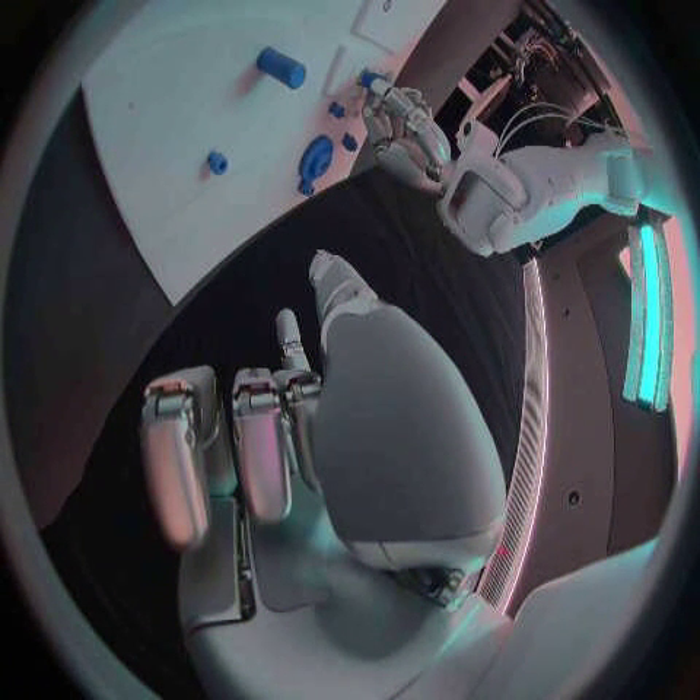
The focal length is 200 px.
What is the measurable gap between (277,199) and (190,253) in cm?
13.8

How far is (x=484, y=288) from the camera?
1247mm

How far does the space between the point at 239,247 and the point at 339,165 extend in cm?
21.7

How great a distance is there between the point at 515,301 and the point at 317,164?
217.1 cm

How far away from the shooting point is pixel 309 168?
22.9 cm

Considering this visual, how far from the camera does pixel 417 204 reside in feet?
3.671

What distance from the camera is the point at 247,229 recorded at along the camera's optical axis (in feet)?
0.765

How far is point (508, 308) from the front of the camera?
137.7 cm

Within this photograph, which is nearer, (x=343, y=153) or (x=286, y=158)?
(x=286, y=158)

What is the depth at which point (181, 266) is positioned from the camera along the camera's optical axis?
0.536ft

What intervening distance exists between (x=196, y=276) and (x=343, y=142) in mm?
272

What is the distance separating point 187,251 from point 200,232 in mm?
21

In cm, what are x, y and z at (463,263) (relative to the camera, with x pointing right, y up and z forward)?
(83.3, 49.0, 118.0)

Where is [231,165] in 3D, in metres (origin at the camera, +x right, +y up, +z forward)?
(-0.102, 0.134, 0.130)

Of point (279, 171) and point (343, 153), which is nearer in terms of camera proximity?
point (279, 171)

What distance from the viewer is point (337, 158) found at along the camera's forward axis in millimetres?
281

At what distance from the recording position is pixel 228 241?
8.38 inches

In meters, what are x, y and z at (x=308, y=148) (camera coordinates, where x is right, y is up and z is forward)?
(-0.047, 0.213, 0.204)

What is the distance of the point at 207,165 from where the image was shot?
0.108m

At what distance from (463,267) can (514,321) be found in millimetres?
788
